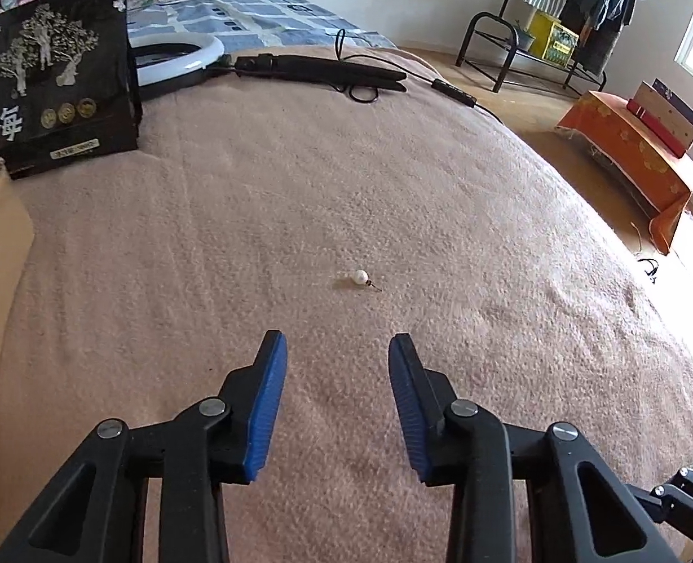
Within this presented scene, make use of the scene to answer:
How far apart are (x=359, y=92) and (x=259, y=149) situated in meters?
0.18

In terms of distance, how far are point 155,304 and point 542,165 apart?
440 millimetres

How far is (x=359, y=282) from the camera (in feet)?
0.68

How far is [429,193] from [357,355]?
0.522 ft

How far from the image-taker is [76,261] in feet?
0.56

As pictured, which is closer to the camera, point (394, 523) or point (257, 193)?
point (394, 523)

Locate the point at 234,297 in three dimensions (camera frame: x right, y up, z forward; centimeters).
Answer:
(-6.1, -1.0, 18.5)

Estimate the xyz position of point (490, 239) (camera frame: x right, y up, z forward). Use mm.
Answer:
(115, 31, 258)

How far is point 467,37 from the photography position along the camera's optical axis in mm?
1490

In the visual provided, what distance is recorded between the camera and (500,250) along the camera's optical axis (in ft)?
0.83

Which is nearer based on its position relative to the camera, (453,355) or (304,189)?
(453,355)

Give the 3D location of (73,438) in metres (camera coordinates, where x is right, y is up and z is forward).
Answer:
(-0.131, -0.081, 0.117)

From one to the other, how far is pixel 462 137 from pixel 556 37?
1.99 meters

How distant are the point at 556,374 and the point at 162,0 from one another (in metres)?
1.15

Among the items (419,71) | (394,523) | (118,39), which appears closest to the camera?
(394,523)

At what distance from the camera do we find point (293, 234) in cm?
22.0

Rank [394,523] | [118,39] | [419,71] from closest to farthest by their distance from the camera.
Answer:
[394,523], [118,39], [419,71]

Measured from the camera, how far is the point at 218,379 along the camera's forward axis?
0.16 m

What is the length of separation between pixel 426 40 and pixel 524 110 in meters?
0.75

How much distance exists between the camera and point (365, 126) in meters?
0.33

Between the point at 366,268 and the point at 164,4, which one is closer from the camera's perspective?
the point at 366,268

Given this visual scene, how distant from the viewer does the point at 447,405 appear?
0.08 meters

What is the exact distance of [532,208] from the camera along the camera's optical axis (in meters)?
0.30
